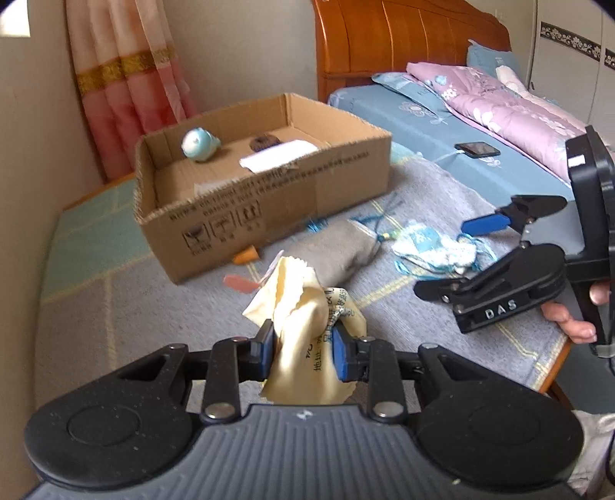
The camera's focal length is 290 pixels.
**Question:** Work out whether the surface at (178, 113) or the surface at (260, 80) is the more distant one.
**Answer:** The surface at (260, 80)

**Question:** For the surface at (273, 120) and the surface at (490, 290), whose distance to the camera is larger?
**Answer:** The surface at (273, 120)

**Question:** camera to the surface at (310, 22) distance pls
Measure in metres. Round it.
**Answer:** ~0.98 m

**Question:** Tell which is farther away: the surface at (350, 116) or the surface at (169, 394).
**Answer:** The surface at (350, 116)

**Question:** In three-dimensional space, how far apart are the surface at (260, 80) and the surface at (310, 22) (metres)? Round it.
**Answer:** ~0.38 m

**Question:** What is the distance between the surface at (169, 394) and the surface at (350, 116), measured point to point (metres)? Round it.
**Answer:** ~0.33 m

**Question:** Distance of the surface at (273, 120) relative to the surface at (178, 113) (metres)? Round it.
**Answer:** ~0.48 m

